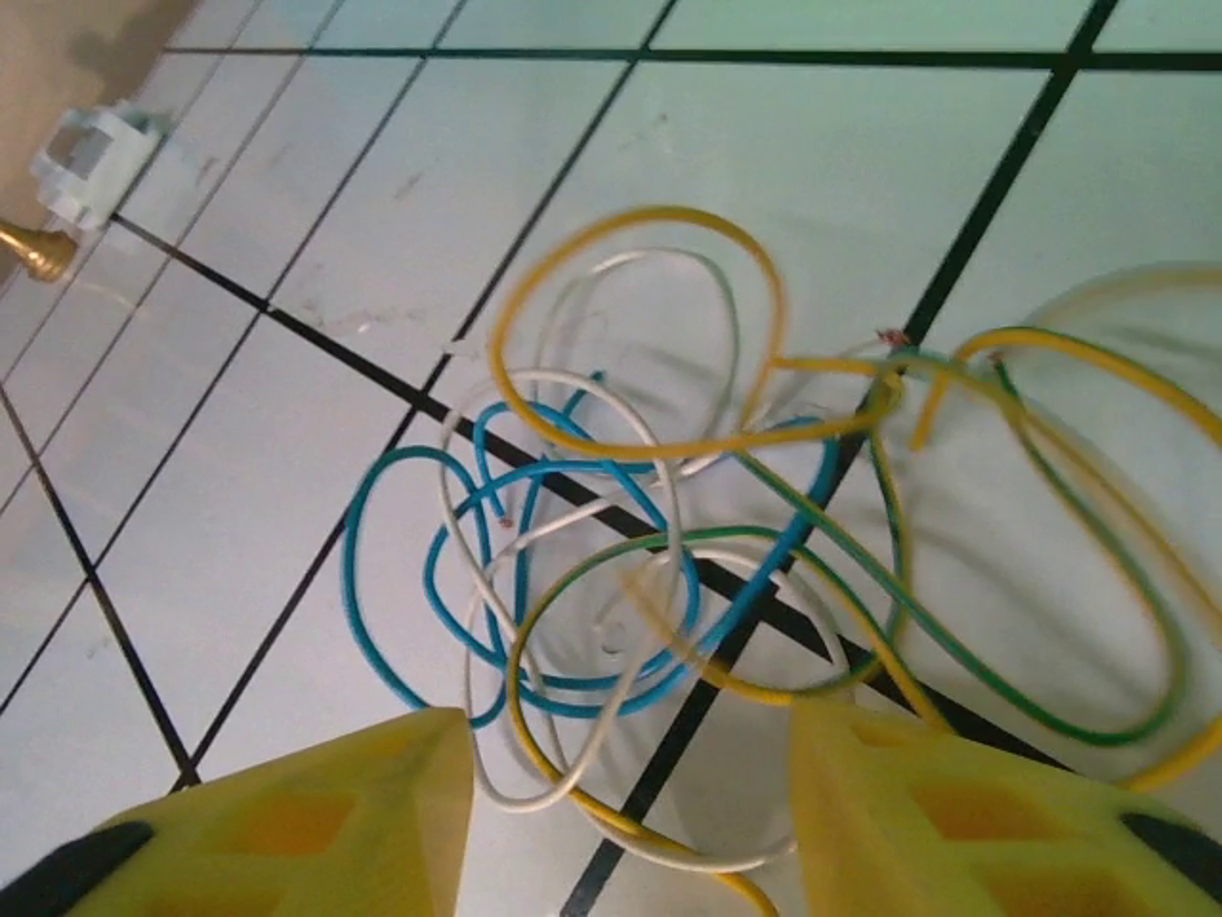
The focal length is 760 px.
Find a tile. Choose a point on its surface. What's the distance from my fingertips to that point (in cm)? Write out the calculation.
Where the fingertips would meet: pixel (627, 745), depth ≈ 9.3 cm
Tile: pixel (260, 214), depth ≈ 27.1 cm
Ahead = object depth − fingertip depth = 27.1 − 9.3 = 17.8 cm
Right of the fingertips ≈ -12.9 cm
Down from the fingertips ≈ -12.6 cm
Straight-line distance = √(ahead² + right² + down²) = √(17.8² + (-12.9)² + (-12.6)²) = 25.3 cm
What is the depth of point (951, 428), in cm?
10.7
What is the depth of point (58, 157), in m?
0.377
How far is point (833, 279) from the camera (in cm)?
12.8
